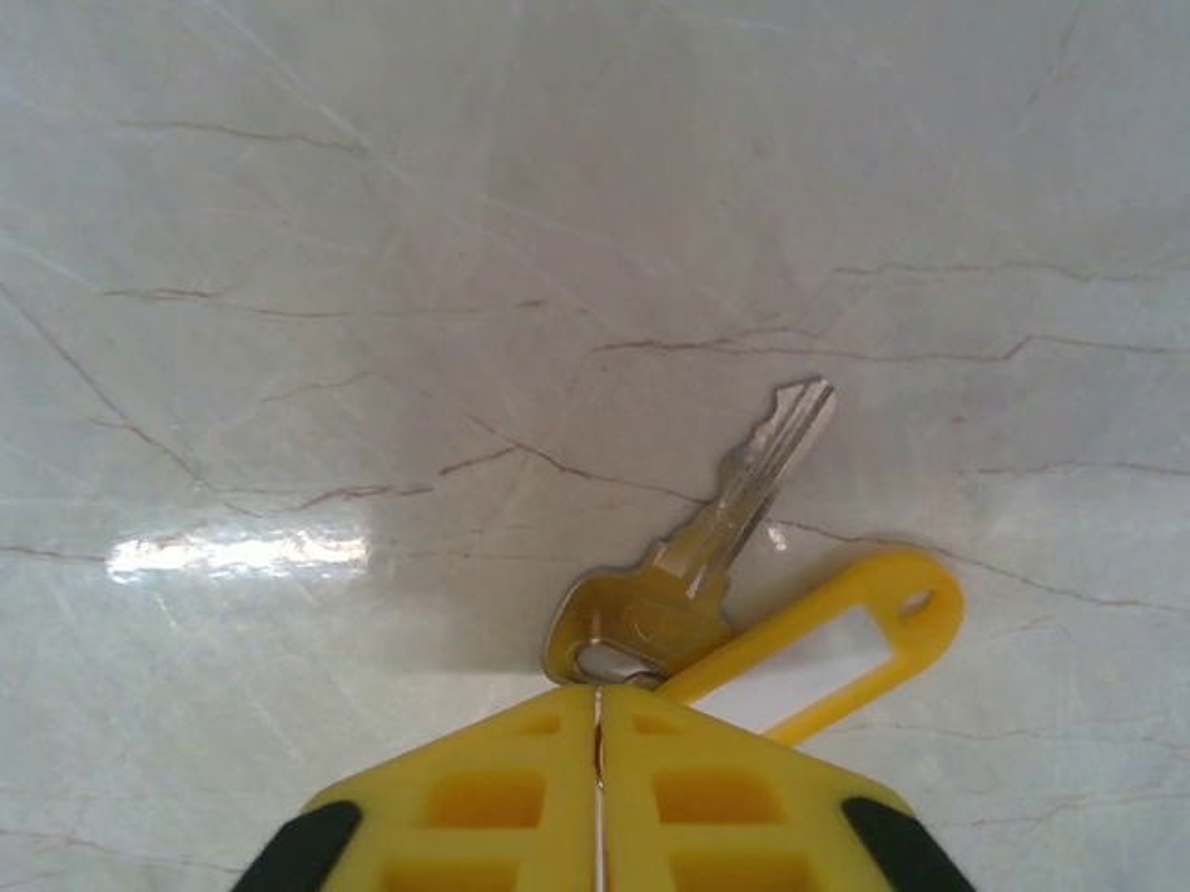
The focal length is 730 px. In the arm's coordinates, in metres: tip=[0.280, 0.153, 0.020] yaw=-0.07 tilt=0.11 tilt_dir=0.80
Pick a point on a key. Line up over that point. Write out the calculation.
Key: at (638, 623)
Going straight down, the gripper lands at: (593, 682)
Error right in the image ≈ 0.006 m
Error up in the image ≈ 0.009 m
Image right, in the arm's axes = (cos(yaw), sin(yaw)) = (cos(-0.07), sin(-0.07)) = (0.998, -0.070)
Image up, in the arm's axes = (-sin(yaw), cos(yaw)) = (0.070, 0.998)
Move = error right * image right + error up * image up = 0.006 * (0.998, -0.070) + 0.009 * (0.070, 0.998) = (0.007, 0.009) m
Target = tip + move = (0.280, 0.153) + (0.007, 0.009) = (0.287, 0.162) m
Length of the move = sqrt(0.007^2 + 0.009^2) = 0.011 m
Already lined up (within 0.02 m)? 0.011 < 0.02, so yes
